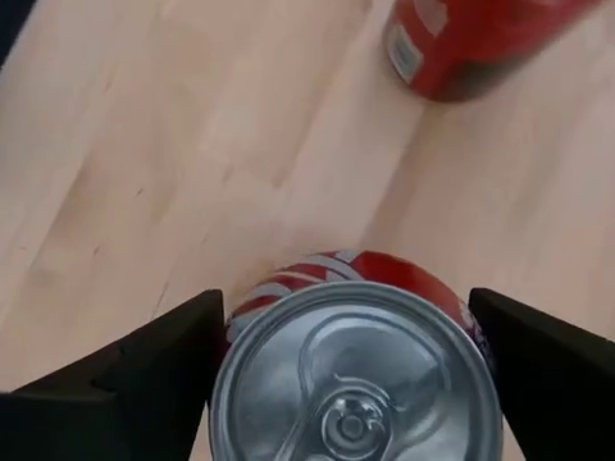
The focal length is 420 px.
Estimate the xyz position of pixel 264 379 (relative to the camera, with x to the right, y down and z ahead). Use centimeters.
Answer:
(-0.8, 2.8, 7.8)

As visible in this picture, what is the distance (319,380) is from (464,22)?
131 millimetres

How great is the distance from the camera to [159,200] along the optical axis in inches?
7.70

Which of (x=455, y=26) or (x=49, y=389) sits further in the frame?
(x=455, y=26)

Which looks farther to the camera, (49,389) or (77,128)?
(77,128)

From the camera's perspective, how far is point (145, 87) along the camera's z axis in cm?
19.7

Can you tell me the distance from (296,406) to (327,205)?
0.13 m

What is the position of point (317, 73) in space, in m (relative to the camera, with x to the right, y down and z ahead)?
(0.005, -0.075, 0.199)

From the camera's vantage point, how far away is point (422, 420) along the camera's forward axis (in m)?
0.08

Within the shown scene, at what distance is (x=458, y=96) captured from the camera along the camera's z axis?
7.70 inches

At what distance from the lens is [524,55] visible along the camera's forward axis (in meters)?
0.16

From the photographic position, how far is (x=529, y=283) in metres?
0.20

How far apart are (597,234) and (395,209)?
0.10 metres

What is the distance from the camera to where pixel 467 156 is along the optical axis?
0.658ft

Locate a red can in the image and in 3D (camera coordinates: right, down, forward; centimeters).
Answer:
(354, 372), at (0.9, 2.7, 7.8)

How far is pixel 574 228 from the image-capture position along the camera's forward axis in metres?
0.20

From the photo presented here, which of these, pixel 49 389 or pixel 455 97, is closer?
pixel 49 389

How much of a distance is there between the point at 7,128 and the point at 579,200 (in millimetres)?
277
